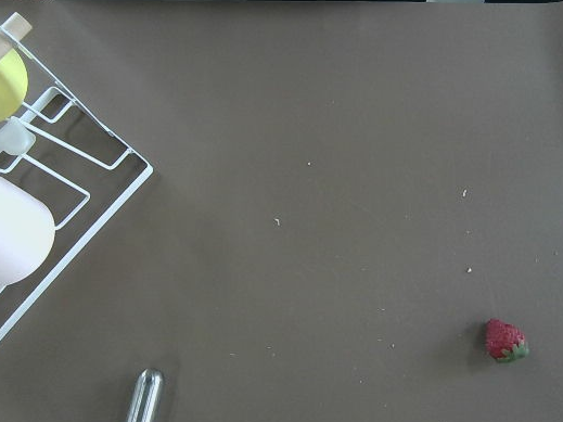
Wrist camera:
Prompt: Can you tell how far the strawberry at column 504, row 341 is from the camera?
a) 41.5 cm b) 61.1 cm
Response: a

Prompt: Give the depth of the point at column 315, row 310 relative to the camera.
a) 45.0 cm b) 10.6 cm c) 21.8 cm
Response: a

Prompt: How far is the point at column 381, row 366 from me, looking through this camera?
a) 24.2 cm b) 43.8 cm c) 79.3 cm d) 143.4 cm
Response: b

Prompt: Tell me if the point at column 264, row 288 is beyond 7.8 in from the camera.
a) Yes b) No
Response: a

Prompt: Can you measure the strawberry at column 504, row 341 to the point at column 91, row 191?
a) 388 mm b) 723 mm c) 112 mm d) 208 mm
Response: a

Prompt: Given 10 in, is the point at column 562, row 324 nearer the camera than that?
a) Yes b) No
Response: b

